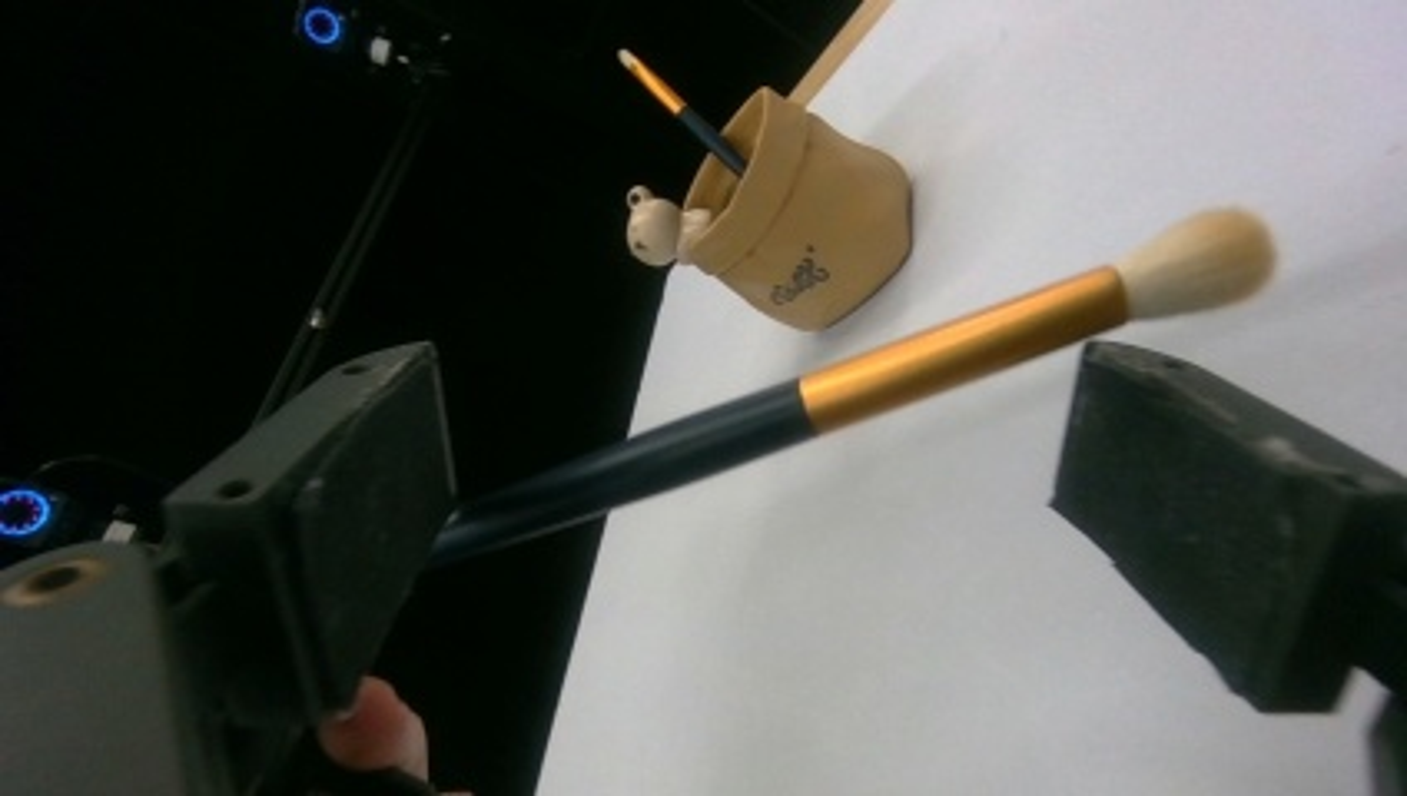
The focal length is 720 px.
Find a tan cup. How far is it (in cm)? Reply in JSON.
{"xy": [804, 240], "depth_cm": 28.3}
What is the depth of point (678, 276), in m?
0.618
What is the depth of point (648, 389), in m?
0.580
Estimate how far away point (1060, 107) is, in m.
0.239
